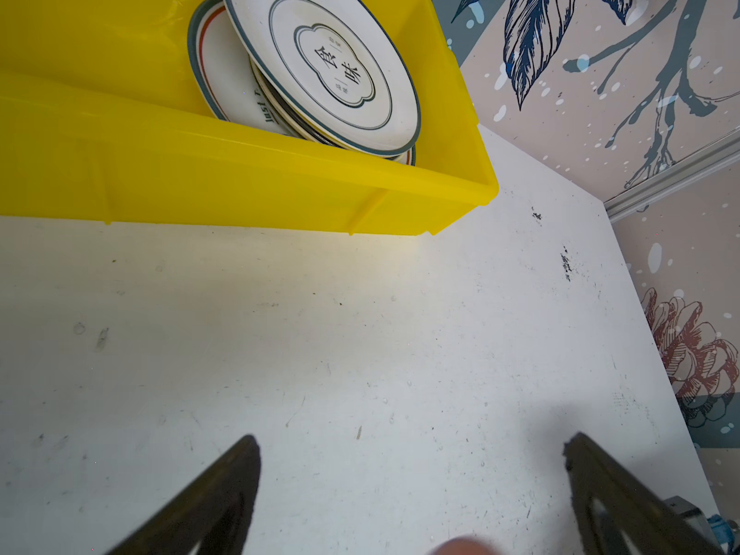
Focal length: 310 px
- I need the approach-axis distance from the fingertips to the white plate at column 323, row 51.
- 24.7 centimetres ahead.
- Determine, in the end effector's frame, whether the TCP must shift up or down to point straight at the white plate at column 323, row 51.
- To aim directly at the white plate at column 323, row 51, the end effector must shift, in its own frame, up.
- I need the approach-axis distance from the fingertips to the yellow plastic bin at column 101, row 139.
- 6.8 centimetres ahead.
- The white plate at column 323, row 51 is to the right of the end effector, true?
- No
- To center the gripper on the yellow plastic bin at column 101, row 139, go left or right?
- From what I can see, left.
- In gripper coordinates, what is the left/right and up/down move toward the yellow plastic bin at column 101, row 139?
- Move the gripper 11.7 centimetres left and 7.6 centimetres up.
